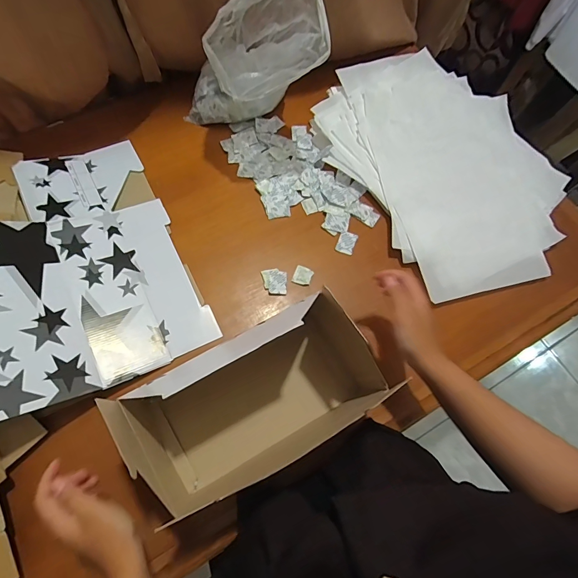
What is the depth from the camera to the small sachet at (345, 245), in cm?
61.3
